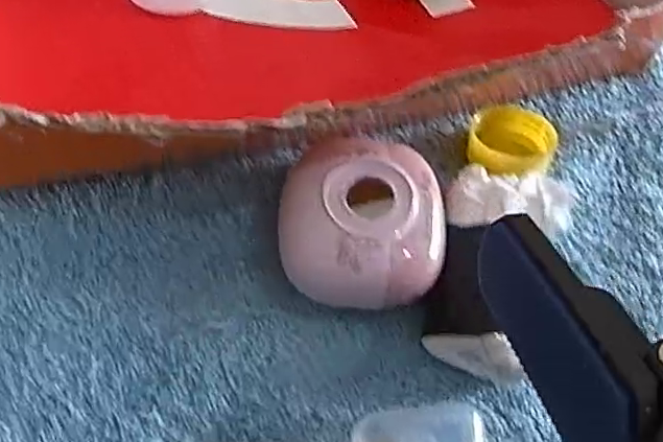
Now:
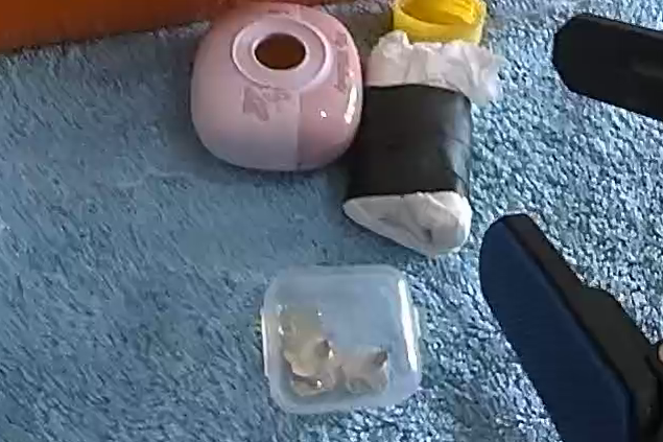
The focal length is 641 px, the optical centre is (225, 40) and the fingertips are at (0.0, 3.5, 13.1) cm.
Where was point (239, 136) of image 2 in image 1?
[330, 281]
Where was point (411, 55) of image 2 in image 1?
[490, 192]
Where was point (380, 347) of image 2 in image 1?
out of view
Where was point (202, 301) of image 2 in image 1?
[292, 435]
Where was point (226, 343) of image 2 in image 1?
out of view
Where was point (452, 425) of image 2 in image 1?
out of view
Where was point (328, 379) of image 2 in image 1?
out of view
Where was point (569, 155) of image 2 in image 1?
[625, 274]
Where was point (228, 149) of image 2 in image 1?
[316, 291]
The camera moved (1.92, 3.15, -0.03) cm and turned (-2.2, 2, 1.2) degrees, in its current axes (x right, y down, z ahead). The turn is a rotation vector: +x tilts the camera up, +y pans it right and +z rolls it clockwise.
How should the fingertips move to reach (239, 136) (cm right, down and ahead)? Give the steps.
Match in image 1: (330, 281)
Lens distortion: too large to triangulate
Depth by eye ≈ 15.5 cm
Right of the camera = (x - centre x) * depth / focal length = (239 - 225) * 15.5 / 641 = 0.3 cm
Down from the camera = (y - centre y) * depth / focal length = (136 - 40) * 15.5 / 641 = 2.3 cm
Offset = (right, down, depth) - fingertips = (0.3, 2.3, 15.5) - (0.0, 3.5, 13.1) = (0.3, -1.2, 2.4) cm
Between the fingers? no
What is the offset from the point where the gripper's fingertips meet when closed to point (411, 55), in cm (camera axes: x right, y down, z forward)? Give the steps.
Match in image 1: (490, 192)
Lens distortion: too large to triangulate
Depth by eye ≈ 17.5 cm
Right of the camera ≈ 5.3 cm
Down from the camera ≈ 0.4 cm
Offset = (right, down, depth) - fingertips = (5.3, 0.4, 17.5) - (0.0, 3.5, 13.1) = (5.3, -3.1, 4.4) cm
Between the fingers? no
